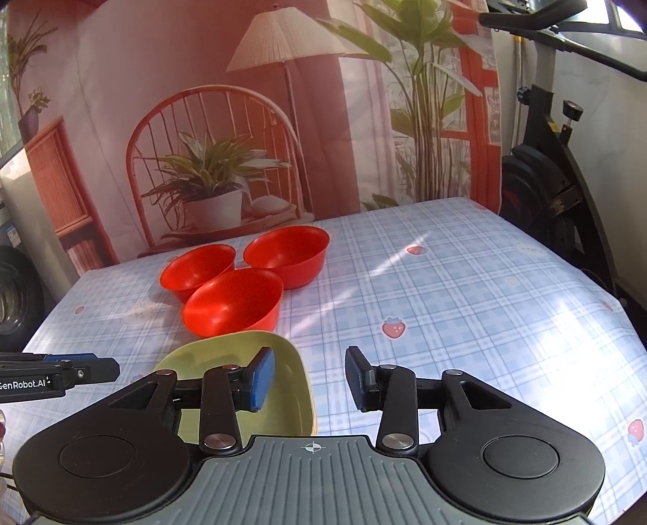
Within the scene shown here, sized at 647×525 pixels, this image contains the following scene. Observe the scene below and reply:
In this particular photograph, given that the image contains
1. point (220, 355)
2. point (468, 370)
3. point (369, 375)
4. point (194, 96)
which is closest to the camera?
point (369, 375)

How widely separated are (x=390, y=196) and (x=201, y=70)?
1.680 feet

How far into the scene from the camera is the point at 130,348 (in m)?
0.356

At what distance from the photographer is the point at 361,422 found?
23.0 cm

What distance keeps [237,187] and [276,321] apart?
425 mm

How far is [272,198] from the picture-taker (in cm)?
66.6

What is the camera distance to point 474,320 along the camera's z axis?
29.1 centimetres

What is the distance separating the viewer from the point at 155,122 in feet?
1.730

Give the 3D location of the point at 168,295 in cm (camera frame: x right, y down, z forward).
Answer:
(-22.8, 2.2, 44.8)

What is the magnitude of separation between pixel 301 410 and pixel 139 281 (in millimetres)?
442

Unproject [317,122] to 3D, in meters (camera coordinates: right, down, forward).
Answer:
(0.015, -0.334, 0.571)

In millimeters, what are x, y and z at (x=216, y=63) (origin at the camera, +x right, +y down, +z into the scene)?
(-191, -442, 471)

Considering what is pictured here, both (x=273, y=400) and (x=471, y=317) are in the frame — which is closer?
(x=273, y=400)

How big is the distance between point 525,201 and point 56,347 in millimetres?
1136

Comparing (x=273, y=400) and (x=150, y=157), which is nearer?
(x=273, y=400)

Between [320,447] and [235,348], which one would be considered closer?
[320,447]

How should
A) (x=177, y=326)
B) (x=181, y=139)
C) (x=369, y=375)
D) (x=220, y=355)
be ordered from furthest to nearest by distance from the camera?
(x=181, y=139), (x=177, y=326), (x=220, y=355), (x=369, y=375)

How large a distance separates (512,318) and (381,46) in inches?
22.30

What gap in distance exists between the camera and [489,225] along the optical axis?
442mm

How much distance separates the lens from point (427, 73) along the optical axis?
49.9 cm

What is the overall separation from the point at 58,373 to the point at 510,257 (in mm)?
505

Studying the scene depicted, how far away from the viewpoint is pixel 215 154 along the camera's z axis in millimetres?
588

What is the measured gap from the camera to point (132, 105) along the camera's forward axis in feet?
1.626
